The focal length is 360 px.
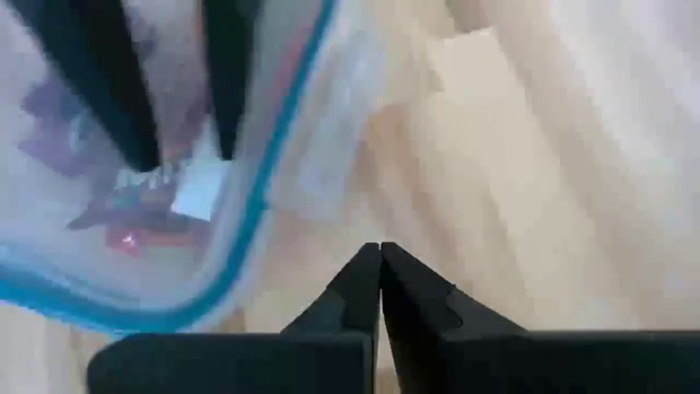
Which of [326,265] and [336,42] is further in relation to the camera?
[336,42]

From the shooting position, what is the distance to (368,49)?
205mm

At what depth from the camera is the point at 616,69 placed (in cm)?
20.6

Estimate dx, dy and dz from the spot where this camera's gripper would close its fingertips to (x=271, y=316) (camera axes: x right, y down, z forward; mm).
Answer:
(-46, 37, 57)

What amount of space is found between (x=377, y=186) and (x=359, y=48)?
0.084 meters

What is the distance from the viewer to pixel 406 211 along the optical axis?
18.1 cm

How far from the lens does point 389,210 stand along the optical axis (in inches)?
7.11

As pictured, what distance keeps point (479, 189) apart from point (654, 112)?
0.116 m

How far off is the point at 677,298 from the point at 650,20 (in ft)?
0.545

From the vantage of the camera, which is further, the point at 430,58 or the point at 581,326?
the point at 430,58

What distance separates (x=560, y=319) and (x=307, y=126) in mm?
159

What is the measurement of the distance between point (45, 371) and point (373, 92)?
207 mm

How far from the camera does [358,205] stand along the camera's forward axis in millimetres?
181

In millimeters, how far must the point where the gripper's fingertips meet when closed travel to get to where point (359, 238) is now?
68

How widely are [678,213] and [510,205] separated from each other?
9.0 centimetres

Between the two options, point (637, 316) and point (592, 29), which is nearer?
point (637, 316)

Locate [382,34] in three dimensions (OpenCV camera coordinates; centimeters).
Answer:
(2.0, -9.7, 20.9)

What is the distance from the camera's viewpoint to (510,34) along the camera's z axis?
8.30 inches

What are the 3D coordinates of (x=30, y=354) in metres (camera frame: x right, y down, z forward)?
(-0.144, 0.070, 0.159)

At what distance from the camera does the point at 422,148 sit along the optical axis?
0.190 meters

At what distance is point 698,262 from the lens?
0.585ft

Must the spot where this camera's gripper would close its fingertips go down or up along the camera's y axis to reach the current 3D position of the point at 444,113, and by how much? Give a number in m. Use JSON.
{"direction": "up", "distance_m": 0.066}

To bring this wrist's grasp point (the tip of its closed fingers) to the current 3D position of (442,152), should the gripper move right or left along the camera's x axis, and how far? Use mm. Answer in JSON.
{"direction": "right", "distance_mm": 40}

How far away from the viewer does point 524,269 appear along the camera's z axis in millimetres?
175

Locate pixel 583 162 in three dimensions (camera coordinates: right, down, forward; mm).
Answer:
(127, -20, 191)
